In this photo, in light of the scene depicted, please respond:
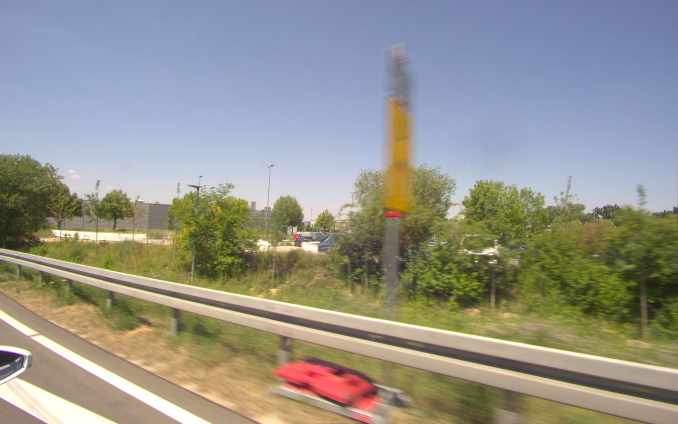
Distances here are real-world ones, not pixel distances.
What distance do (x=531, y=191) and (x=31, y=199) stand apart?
51685 millimetres

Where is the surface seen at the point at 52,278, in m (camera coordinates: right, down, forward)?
(-6.76, 1.36, 8.16)

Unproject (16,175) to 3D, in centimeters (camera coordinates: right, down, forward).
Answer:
(-2493, -317, 2674)

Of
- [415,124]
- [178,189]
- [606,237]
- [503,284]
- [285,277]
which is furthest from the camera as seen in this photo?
[178,189]

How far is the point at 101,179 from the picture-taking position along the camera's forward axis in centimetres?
2490

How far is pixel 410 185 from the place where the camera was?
302cm

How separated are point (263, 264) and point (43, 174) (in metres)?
23.9

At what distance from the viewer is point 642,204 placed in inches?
412

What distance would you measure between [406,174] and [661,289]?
12.7 metres

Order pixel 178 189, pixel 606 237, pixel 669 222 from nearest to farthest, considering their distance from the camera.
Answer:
pixel 669 222, pixel 606 237, pixel 178 189

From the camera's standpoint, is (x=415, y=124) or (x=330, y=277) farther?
(x=330, y=277)

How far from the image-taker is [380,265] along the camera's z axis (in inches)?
641

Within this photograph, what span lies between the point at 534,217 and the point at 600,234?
36.7 meters

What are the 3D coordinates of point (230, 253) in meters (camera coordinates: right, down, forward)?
(-5.98, 1.87, 19.09)

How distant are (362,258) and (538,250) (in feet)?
22.5

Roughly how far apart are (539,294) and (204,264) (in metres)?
15.6

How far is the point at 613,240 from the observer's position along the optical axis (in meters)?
11.0

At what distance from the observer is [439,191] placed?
32.2 m

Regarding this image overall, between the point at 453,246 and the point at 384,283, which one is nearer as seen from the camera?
the point at 453,246

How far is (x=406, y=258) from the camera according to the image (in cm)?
1611

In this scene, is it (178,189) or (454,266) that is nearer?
(454,266)

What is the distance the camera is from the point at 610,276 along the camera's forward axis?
1138 cm

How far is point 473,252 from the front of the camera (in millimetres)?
12397
